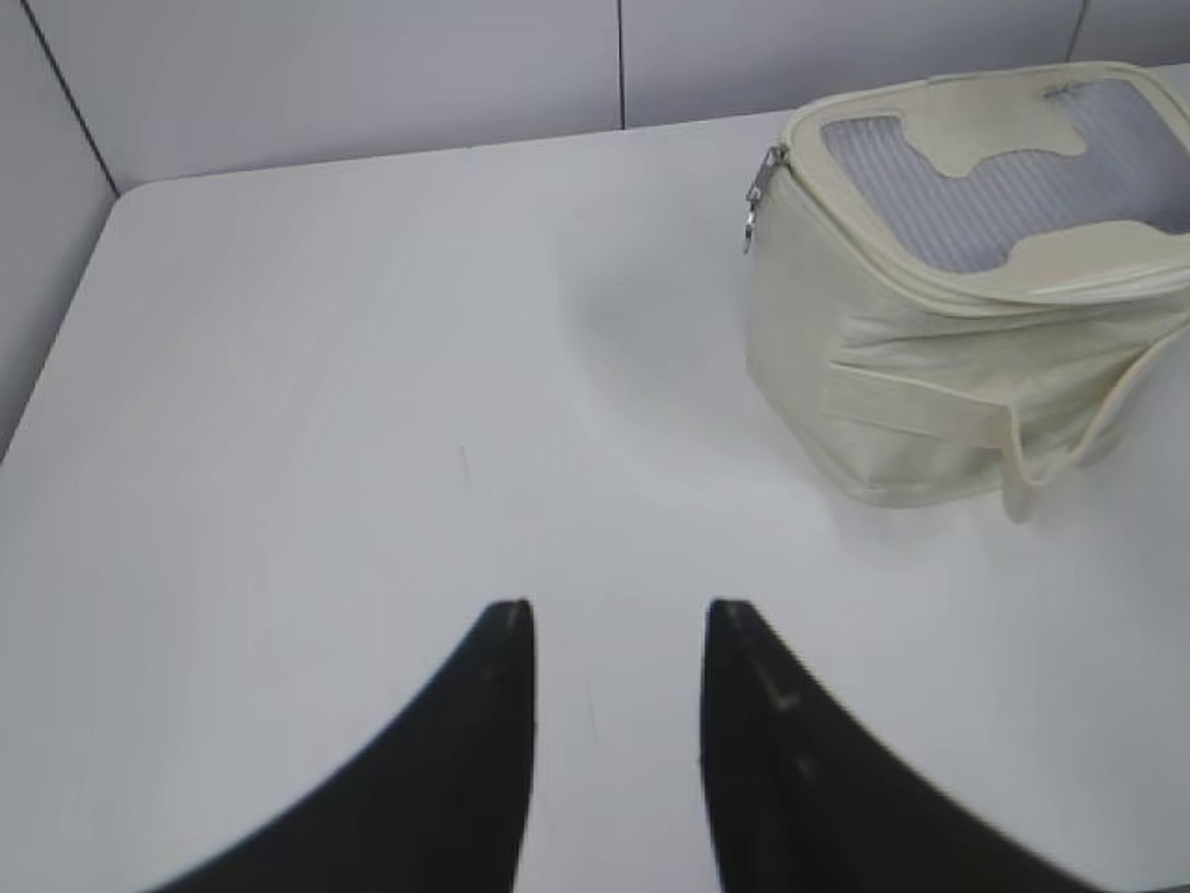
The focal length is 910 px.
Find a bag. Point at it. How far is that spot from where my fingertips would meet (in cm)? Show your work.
Where the fingertips would meet: pixel (615, 686), depth ≈ 12.0 cm
Bag: pixel (967, 300), depth ≈ 34.8 cm
Ahead = object depth − fingertip depth = 34.8 − 12.0 = 22.8 cm
Right of the fingertips ≈ 13.8 cm
Down from the fingertips ≈ -7.9 cm
Total distance = √(ahead² + right² + down²) = √(22.8² + 13.8² + (-7.9)²) = 27.8 cm
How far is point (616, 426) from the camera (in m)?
0.487
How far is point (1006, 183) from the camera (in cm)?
38.8
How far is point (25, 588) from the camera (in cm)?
43.3
